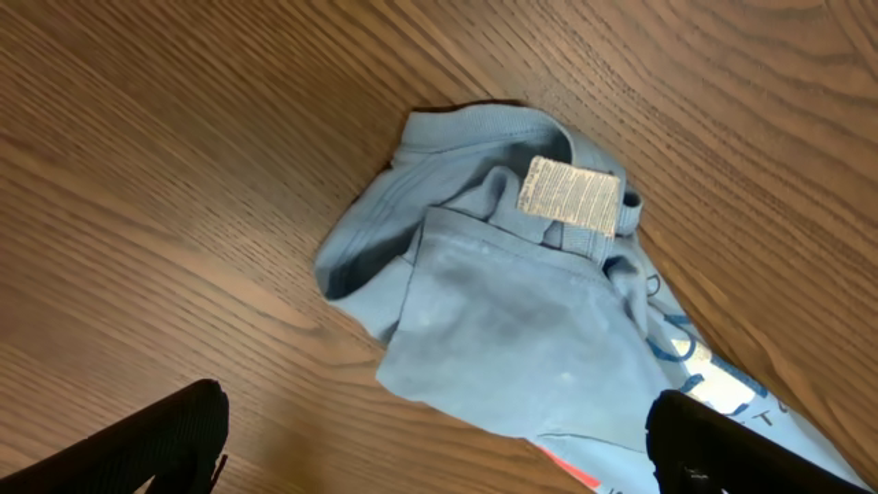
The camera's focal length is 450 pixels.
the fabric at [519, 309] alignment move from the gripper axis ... 3.9 cm right and 5.2 cm down
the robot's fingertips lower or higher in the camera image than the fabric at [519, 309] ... lower
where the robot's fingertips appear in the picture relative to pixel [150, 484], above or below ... above
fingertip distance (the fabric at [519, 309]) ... 13.2 cm
